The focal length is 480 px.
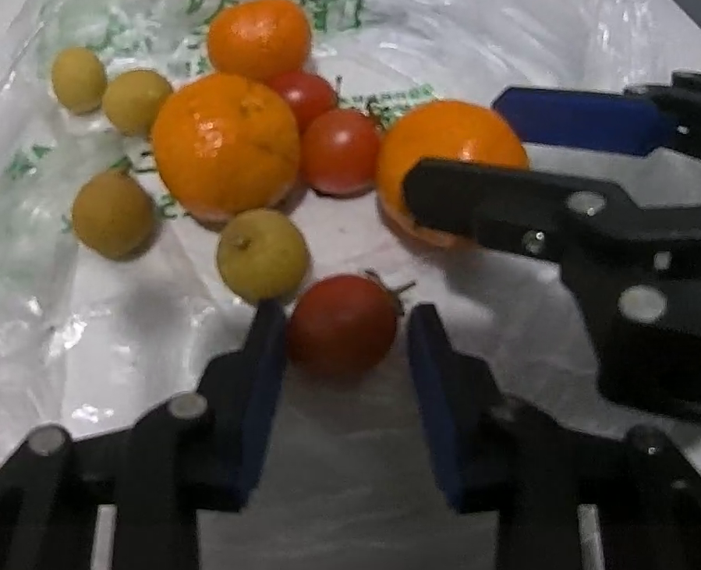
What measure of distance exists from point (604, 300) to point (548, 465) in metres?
0.027

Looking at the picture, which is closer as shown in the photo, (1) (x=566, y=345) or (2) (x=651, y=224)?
(2) (x=651, y=224)

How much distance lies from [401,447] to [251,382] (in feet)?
0.173

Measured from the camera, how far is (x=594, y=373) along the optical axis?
138 millimetres

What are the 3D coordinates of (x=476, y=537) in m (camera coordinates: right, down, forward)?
(0.033, 0.070, 0.113)

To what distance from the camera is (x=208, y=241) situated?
14.6 centimetres

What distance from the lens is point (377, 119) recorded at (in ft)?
0.581

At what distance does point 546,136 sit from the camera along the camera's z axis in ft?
0.446

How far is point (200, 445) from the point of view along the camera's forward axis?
77 millimetres

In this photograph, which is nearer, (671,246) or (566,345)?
(671,246)

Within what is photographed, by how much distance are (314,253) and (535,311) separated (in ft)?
0.240

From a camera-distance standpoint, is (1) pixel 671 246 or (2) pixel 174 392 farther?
(2) pixel 174 392

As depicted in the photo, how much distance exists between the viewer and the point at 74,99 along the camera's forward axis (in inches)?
5.98

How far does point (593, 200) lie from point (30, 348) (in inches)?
5.85

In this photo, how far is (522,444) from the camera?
0.237 feet

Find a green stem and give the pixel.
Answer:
(399, 292)

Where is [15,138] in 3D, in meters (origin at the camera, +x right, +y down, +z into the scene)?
(-0.133, -0.051, 0.148)

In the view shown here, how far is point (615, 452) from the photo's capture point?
7.1 cm
